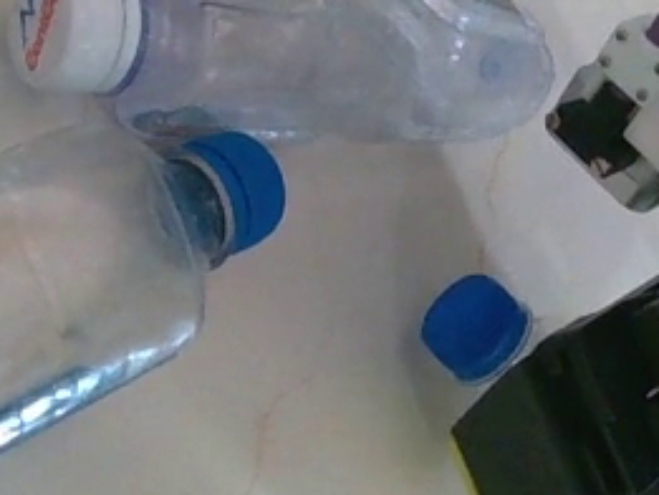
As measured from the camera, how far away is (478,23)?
0.31 m

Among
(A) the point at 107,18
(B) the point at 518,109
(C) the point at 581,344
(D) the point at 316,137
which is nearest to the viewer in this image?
(A) the point at 107,18

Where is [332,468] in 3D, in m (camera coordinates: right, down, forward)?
(0.001, 0.063, 0.293)

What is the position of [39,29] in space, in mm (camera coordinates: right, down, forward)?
(-66, -50, 228)

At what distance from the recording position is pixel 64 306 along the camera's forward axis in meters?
0.19

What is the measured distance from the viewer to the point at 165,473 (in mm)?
257

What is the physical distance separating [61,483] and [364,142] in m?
0.13

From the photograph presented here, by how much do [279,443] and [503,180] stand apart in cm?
15.5

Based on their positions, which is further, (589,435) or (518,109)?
(518,109)

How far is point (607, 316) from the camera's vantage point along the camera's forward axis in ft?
0.84

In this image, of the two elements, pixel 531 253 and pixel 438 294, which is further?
pixel 531 253

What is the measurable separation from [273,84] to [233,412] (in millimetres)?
89

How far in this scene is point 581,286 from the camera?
0.41 meters

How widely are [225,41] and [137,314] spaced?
73mm

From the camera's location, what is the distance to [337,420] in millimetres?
299

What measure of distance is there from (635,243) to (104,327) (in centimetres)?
30.7

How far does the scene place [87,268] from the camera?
0.20 meters

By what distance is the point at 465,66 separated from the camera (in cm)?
30.6

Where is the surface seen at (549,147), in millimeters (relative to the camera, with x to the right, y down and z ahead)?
(93, -42, 415)

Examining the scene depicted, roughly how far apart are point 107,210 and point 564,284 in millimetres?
242

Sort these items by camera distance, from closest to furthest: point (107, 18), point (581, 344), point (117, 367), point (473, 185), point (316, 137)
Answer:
1. point (117, 367)
2. point (107, 18)
3. point (581, 344)
4. point (316, 137)
5. point (473, 185)

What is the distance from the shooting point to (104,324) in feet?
0.65

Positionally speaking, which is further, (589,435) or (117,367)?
(589,435)
